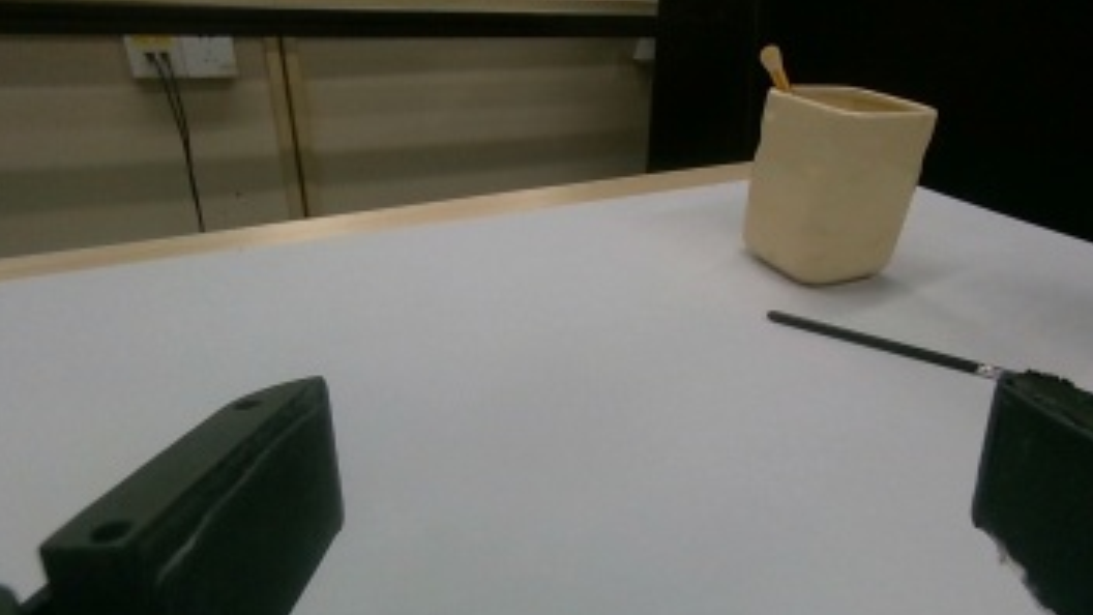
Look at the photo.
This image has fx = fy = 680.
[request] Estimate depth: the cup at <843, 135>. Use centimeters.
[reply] approx. 38.4 centimeters
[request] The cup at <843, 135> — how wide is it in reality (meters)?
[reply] approx. 0.098 meters
